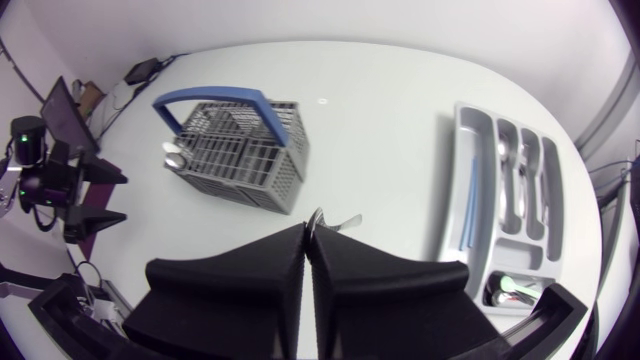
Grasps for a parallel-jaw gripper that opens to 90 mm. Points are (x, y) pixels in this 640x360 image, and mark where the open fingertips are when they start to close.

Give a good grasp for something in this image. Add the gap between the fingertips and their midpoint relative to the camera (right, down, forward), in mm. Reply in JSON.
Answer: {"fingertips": [[337, 229], [370, 214]], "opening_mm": 59, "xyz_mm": [69, 85, 352]}

